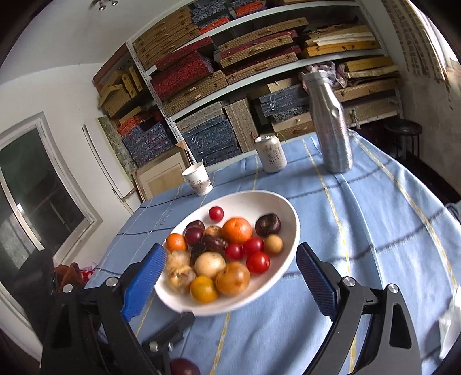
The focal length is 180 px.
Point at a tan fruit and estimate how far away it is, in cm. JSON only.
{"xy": [272, 244], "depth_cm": 22.1}
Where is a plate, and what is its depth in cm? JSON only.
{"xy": [287, 207], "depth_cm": 26.3}
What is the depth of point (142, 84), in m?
1.175
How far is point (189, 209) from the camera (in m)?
0.491
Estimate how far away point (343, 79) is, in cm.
81.4
